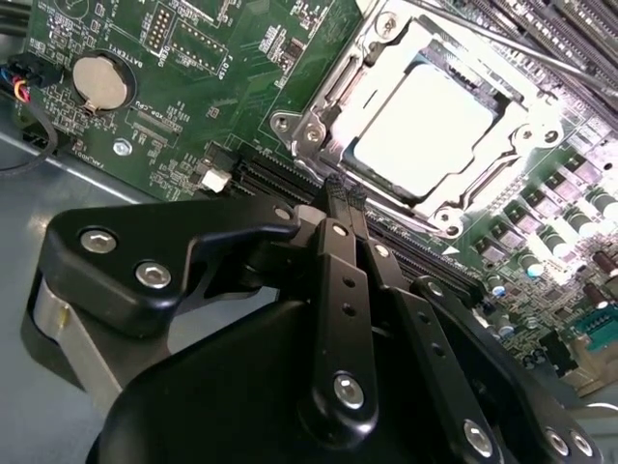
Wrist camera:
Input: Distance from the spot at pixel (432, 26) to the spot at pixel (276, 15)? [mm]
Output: 54 millimetres
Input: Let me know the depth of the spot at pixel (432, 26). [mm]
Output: 131 millimetres
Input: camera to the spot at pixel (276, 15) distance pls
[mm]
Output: 133 millimetres
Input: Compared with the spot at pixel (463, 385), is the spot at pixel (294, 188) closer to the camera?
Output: no
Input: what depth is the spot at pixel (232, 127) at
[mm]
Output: 157 millimetres
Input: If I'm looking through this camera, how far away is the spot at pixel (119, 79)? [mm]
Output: 141 millimetres
